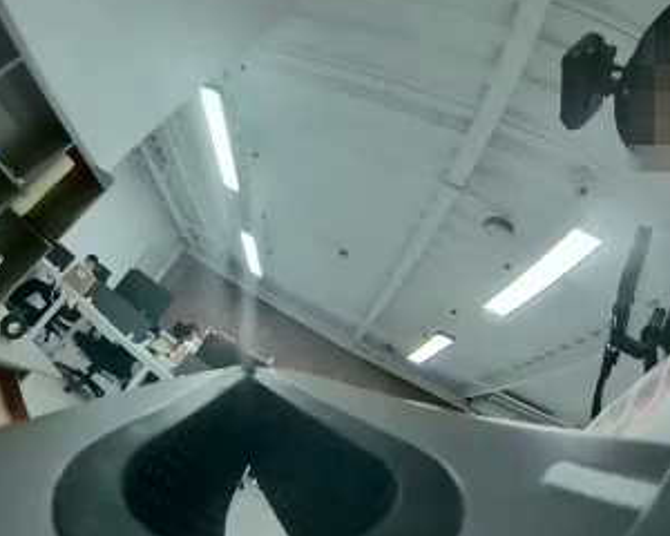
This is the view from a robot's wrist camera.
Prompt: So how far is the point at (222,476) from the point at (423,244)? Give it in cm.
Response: 297.2 centimetres

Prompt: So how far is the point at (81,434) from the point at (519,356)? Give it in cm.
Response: 475.9 centimetres

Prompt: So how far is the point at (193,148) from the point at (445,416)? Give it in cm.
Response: 405.4 centimetres

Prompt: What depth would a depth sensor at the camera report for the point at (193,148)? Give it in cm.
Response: 350.1 centimetres

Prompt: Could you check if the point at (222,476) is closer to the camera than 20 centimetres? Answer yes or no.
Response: yes

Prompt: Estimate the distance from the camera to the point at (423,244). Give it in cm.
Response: 295.1 centimetres

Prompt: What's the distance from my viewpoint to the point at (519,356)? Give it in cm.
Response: 408.9 centimetres

